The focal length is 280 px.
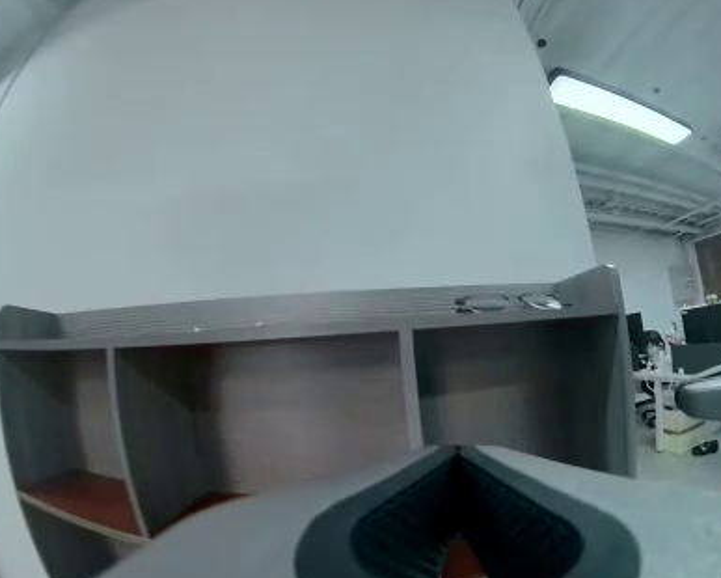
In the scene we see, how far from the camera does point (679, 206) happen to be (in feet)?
6.46

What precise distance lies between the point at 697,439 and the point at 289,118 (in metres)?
3.31

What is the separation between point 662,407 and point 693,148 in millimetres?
2442

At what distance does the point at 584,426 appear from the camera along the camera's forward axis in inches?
11.13

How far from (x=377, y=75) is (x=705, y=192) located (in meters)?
4.34

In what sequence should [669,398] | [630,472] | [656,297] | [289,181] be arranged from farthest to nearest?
[656,297] > [669,398] > [289,181] > [630,472]

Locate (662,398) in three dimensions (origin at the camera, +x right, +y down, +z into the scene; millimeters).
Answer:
(2446, 927, 1350)

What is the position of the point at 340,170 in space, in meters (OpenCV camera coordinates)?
(-0.036, -0.176, 0.419)

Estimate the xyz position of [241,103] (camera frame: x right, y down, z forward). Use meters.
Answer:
(-0.226, -0.320, 0.464)

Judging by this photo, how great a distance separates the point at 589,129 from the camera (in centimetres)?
159.3

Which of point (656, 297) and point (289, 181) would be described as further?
point (656, 297)

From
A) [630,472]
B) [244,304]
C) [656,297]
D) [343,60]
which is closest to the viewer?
[630,472]

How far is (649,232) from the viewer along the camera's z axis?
267.1cm

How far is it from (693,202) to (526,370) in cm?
431.8

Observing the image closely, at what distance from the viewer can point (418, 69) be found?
0.46 metres

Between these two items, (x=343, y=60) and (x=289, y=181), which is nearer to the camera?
(x=289, y=181)

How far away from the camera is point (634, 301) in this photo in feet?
8.26

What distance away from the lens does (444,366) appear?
35.7 cm

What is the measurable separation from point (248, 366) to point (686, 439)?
3.01m

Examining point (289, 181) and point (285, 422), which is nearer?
point (285, 422)

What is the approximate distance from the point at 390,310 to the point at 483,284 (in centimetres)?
13.9

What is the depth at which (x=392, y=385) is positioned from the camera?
35.4cm

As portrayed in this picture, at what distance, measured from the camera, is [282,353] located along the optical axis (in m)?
0.38
